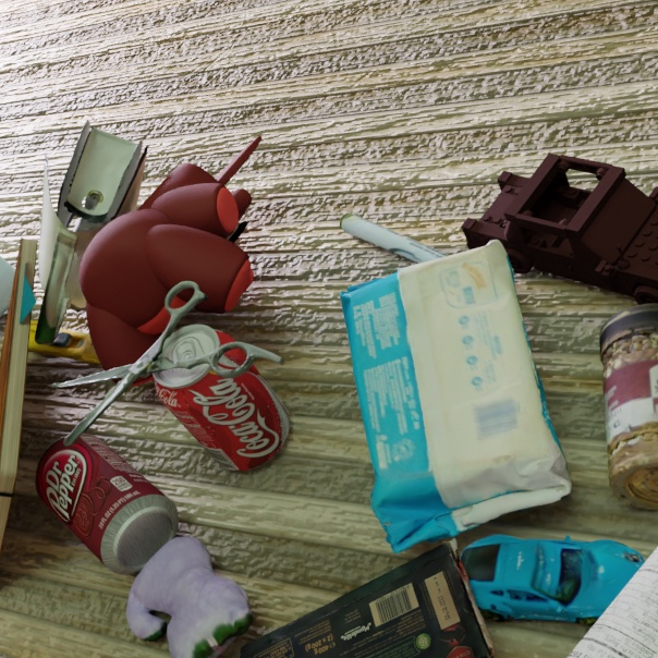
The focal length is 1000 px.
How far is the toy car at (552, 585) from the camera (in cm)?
55.0
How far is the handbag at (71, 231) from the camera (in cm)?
84.0
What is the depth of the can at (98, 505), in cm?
71.8
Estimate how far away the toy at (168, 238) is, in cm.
79.1
